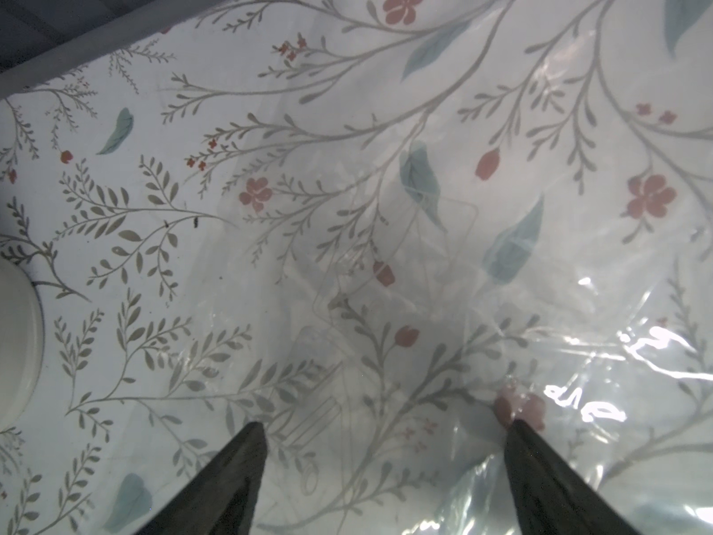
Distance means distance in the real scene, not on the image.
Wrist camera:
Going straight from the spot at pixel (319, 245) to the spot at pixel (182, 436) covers 0.100 meters.
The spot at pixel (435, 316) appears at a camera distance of 0.104 meters.
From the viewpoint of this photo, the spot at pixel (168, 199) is 0.151 meters away.
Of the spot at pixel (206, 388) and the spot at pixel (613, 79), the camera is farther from the spot at pixel (206, 388).
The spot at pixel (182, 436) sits 0.139 meters from the camera.
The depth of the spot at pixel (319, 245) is 0.122 meters.
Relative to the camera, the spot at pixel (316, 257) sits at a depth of 0.122 meters.
